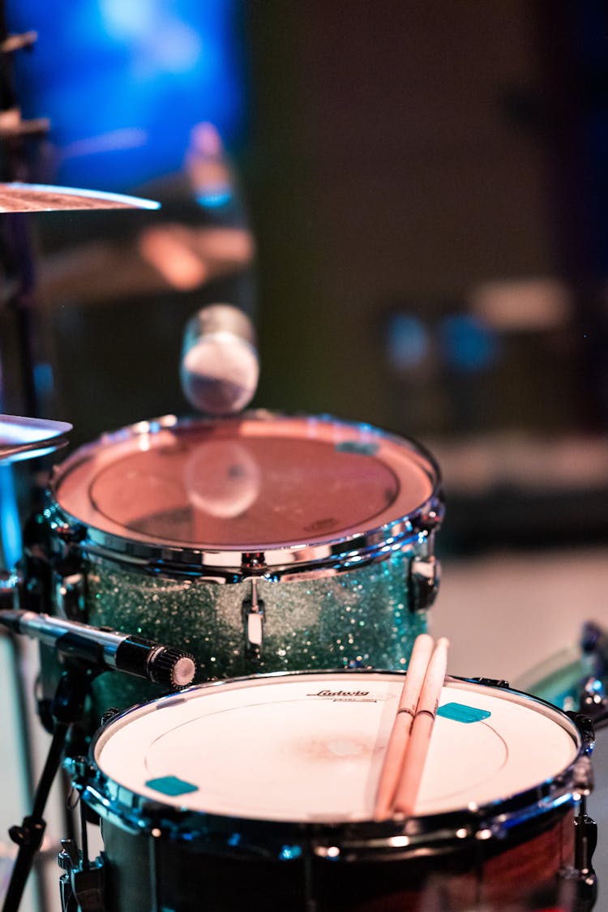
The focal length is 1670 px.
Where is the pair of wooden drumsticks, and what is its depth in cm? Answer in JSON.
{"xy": [412, 728], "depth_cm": 125.0}
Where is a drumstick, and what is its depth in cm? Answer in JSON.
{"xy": [403, 724], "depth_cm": 124.3}
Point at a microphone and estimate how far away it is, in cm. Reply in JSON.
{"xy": [219, 360], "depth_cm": 176.4}
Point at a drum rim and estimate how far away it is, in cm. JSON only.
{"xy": [336, 832], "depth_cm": 113.9}
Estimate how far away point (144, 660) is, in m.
1.38
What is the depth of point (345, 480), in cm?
168.7
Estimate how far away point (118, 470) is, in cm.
173.3
